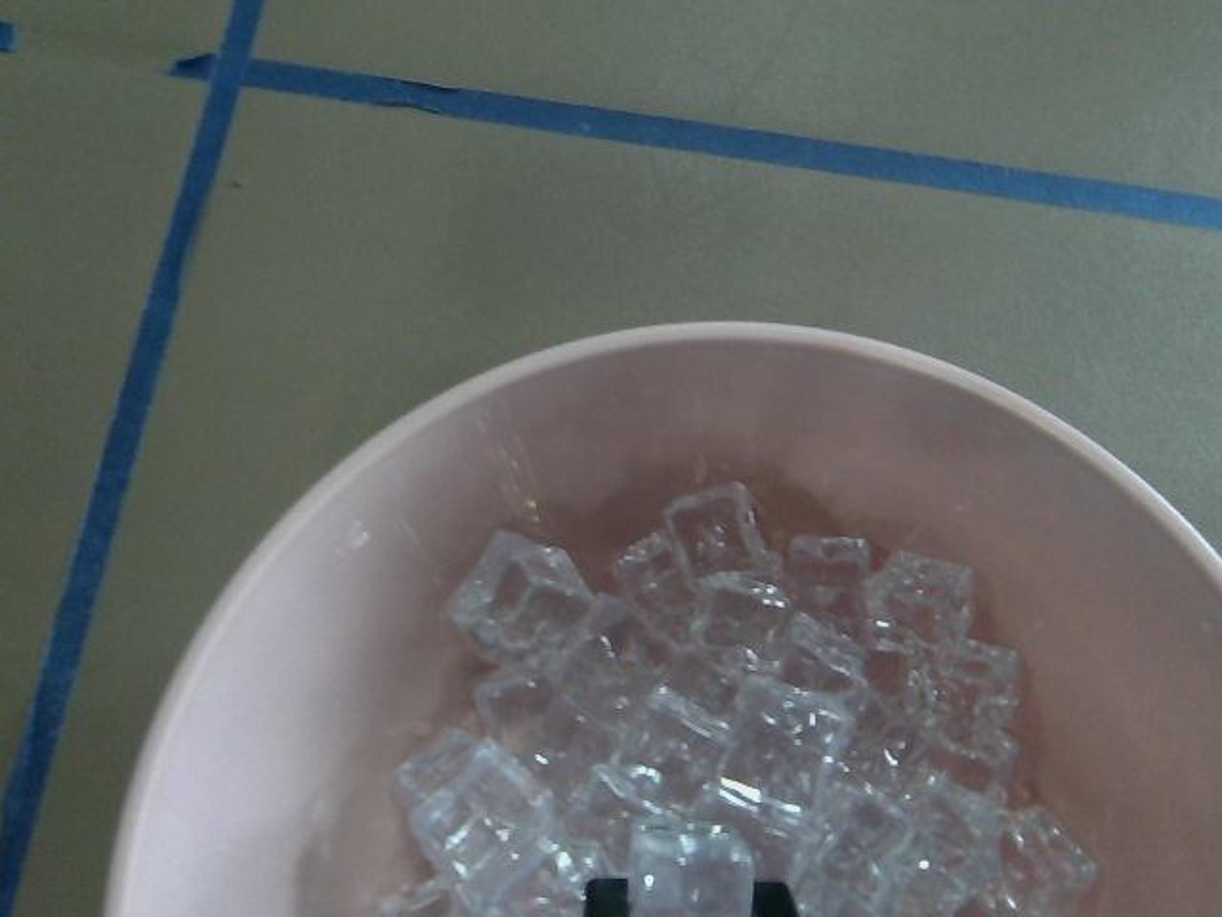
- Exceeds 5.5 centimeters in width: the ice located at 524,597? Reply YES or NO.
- NO.
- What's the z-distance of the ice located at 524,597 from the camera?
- About 20.5 centimeters.
